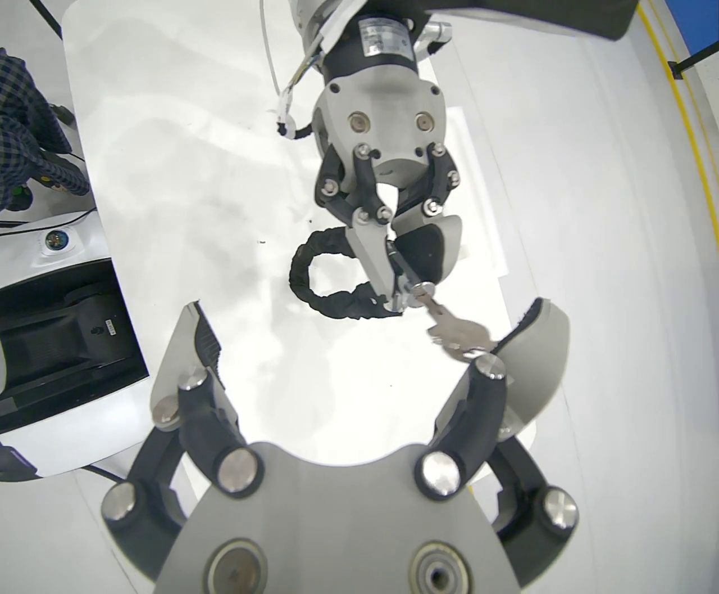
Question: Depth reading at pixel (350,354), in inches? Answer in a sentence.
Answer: The depth of pixel (350,354) is 17.3 inches.

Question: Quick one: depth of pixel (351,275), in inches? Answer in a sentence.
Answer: In camera coordinates, pixel (351,275) has a depth of 17.4 inches.

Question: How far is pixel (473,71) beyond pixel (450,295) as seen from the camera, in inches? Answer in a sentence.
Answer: Seen from the camera, pixel (473,71) lies further off than pixel (450,295) by about 27.3 inches.

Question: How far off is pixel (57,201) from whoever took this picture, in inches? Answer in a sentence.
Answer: The range from the camera to pixel (57,201) is 30.8 inches.

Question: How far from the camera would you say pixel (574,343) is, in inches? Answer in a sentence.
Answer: The camera sees pixel (574,343) at a depth of 50.1 inches.

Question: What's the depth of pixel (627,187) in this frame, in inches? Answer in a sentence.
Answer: The camera depth at pixel (627,187) is 54.6 inches.

